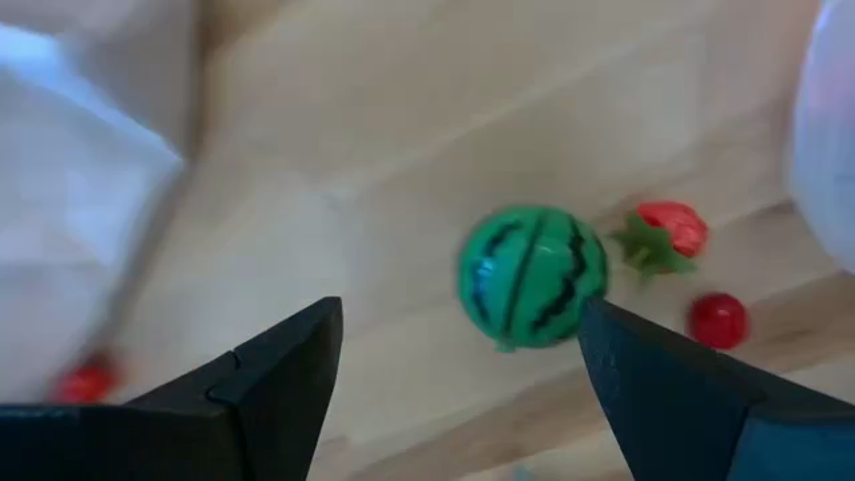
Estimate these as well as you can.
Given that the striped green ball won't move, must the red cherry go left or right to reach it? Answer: left
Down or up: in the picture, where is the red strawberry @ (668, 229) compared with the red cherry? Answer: up
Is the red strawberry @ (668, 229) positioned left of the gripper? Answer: no
